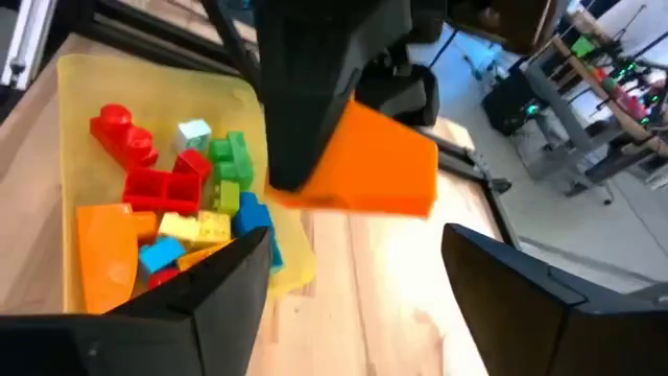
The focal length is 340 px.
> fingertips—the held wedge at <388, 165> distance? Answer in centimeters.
2.7 cm
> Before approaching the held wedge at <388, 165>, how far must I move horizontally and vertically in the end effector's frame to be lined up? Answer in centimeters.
0.8 cm right, 2.2 cm up
